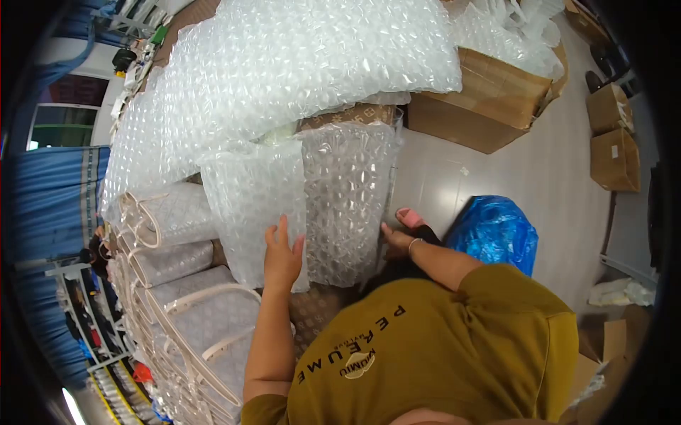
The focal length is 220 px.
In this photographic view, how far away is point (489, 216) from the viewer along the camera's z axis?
845mm

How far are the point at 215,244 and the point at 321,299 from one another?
0.384 m

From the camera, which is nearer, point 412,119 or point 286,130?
point 286,130

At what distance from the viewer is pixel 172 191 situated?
1.392 feet

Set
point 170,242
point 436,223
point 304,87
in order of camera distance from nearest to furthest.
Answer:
point 304,87 → point 170,242 → point 436,223

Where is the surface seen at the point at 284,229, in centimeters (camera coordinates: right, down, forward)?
(-9.7, 2.5, 44.0)

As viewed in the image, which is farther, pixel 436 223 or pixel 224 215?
pixel 436 223

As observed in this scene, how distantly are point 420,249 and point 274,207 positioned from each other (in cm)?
33.3

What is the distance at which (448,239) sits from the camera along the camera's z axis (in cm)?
99.0

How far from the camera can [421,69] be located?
278 mm

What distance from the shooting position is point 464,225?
0.935m

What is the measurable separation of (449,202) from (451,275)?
87.8 centimetres

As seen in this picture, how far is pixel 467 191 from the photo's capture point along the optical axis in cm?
107.4

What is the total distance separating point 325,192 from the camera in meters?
0.453

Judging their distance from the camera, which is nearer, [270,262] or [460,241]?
[270,262]

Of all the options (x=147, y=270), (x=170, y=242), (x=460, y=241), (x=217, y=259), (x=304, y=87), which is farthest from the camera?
(x=460, y=241)

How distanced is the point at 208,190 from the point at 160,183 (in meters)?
0.173

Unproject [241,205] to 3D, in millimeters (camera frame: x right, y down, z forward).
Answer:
(-181, -23, 409)

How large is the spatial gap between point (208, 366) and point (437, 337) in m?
0.418

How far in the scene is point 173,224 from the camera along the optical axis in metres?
0.346

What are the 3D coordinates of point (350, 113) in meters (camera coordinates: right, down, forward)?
(0.038, -0.219, 0.427)

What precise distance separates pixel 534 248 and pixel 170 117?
62.22 inches

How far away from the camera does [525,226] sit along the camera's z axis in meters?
0.726
